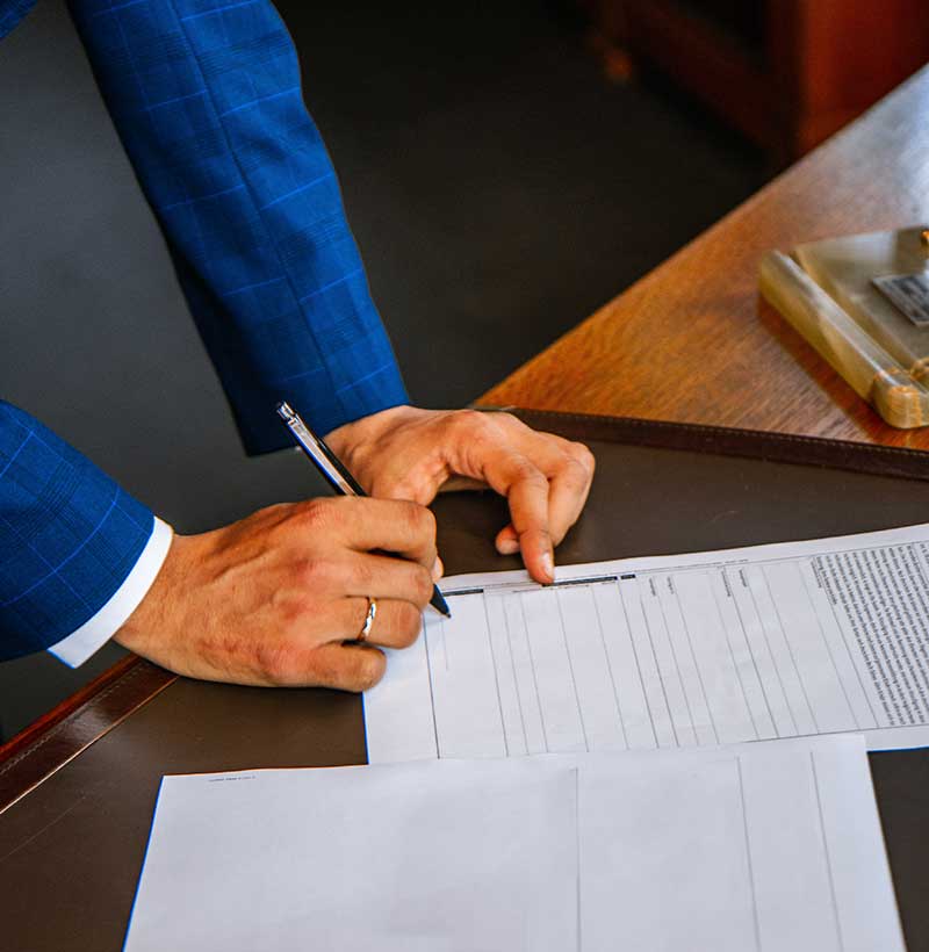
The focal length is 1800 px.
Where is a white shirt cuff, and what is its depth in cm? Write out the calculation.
Location: (117, 601)
Opposite edges: (66, 664), (173, 531)
Apparent size = √((173 − 66)² + (664 − 531)²) = 171 px
Physical size ≈ 7.3 cm
Distance = focal length × physical size ÷ apparent size = 1800 × 7.3 ÷ 171 = 76.8 cm
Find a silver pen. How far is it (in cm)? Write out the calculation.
Location: (336, 471)
Opposite edges: (278, 404), (449, 615)
Apparent size = √((449 − 278)² + (615 − 404)²) = 272 px
Physical size ≈ 11.8 cm
Distance = focal length × physical size ÷ apparent size = 1800 × 11.8 ÷ 272 = 78.1 cm
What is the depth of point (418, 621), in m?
0.747
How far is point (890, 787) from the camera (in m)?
0.654
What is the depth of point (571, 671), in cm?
72.1
